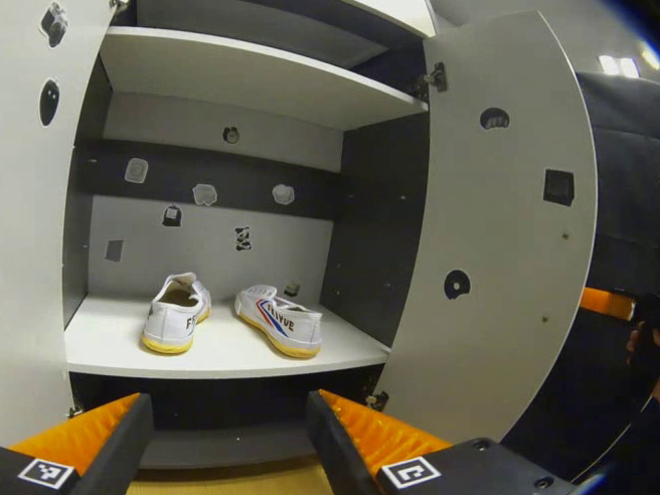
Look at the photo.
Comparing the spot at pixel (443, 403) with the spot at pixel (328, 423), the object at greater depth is the spot at pixel (443, 403).
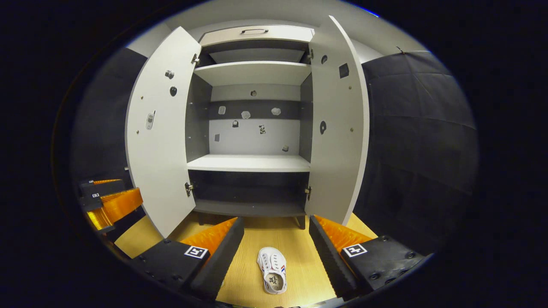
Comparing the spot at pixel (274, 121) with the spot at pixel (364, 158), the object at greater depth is the spot at pixel (274, 121).
